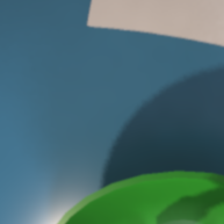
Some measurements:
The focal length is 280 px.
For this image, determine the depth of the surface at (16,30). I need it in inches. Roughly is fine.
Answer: 7 in.
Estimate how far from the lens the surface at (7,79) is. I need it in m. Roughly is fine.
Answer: Estimated at 0.18 m.
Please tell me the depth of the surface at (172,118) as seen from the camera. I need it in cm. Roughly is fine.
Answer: The depth is 15 cm.
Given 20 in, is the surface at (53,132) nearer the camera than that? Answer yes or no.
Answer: yes
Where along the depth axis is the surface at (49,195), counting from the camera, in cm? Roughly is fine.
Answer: Somewhere near 18 cm.
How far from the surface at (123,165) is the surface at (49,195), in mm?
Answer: Around 57 mm.
